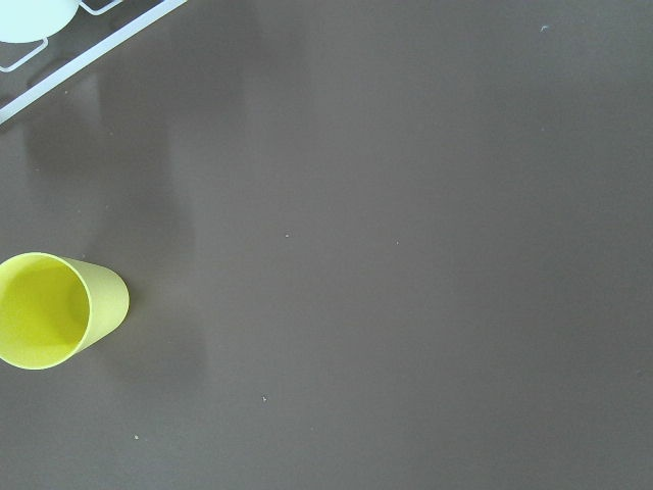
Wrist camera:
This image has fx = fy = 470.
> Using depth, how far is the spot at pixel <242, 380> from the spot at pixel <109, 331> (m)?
0.108 m
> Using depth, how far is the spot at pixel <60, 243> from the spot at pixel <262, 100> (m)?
0.200 m
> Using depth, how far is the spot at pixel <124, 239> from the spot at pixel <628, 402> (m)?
0.421 m
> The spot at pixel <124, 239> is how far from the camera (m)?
0.382 m
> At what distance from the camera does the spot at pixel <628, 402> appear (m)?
0.373 m
